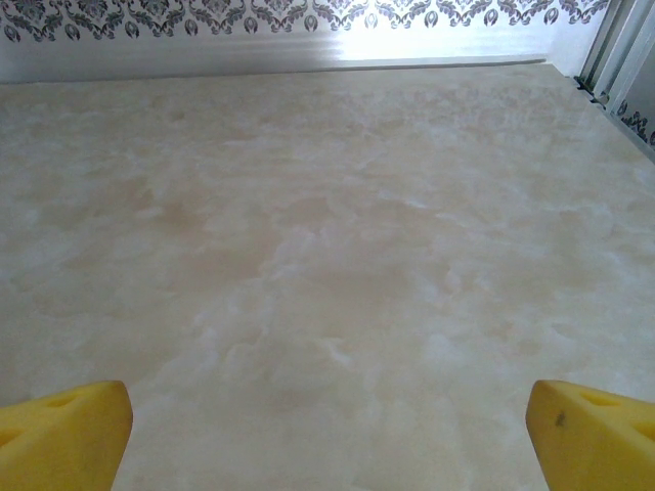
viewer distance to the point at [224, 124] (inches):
13.5
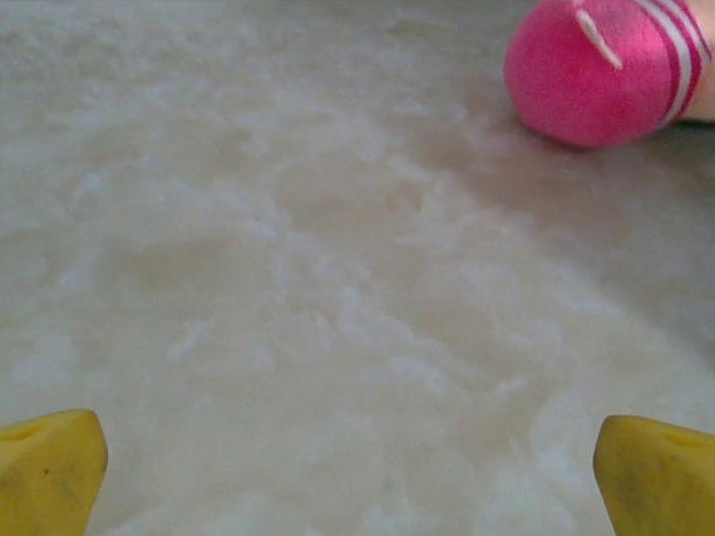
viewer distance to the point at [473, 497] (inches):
6.0
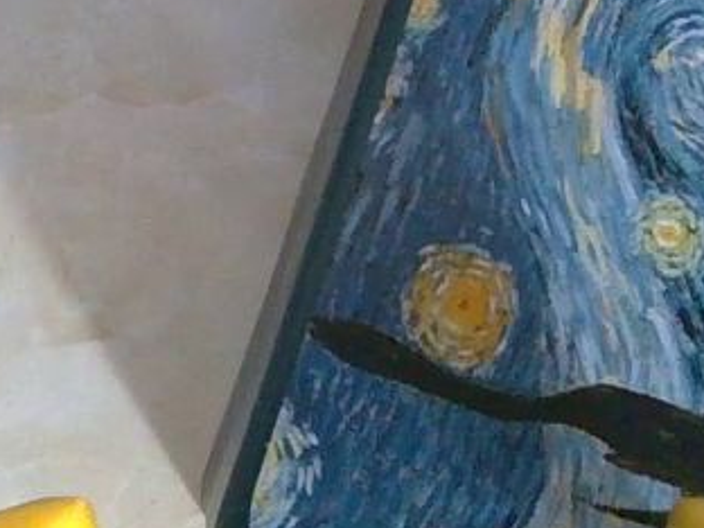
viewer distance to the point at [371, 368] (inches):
3.6
